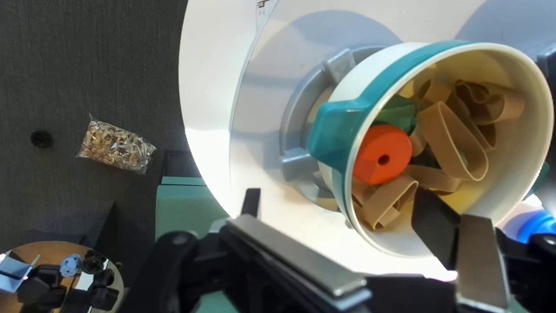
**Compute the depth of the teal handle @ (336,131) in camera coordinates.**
15.0 cm

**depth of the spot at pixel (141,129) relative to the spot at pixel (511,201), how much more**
115.5 cm

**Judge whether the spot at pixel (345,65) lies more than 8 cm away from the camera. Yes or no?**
yes

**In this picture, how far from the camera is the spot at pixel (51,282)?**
109.6 cm

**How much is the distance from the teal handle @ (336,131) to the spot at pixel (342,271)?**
7.9 cm

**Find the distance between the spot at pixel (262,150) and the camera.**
23.0 cm

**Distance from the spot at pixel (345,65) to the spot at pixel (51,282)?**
131.4 cm

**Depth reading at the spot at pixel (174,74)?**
129.6 cm

